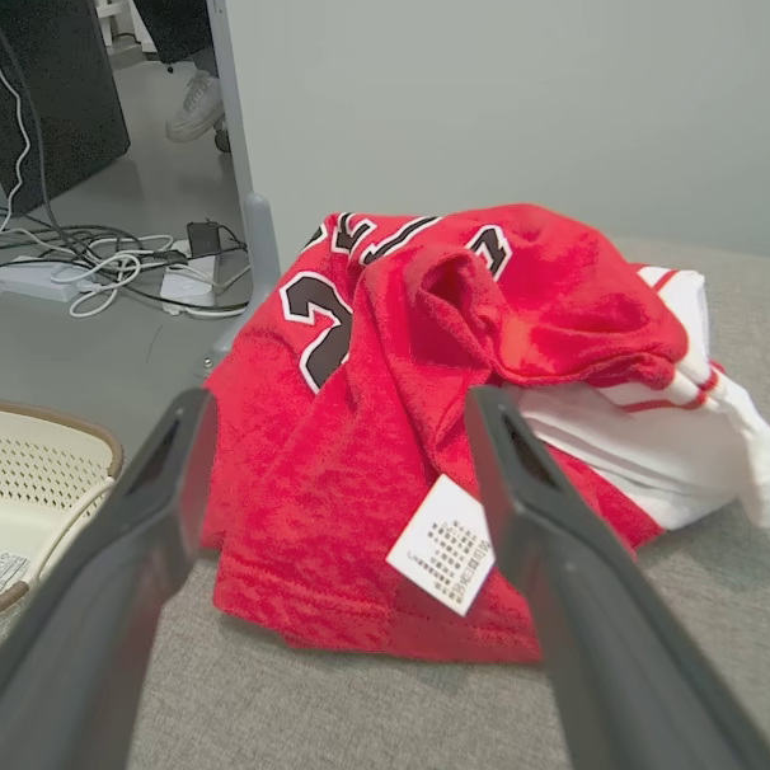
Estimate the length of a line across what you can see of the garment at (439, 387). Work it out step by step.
True size ≈ 18.4 cm
Endpoints: (308, 645), (532, 206)
Size in pixels = √((532 − 308)² + (645 − 206)²) = 493 px
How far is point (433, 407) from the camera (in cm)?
19.0
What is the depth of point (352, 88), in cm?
73.7
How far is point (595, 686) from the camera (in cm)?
6.2
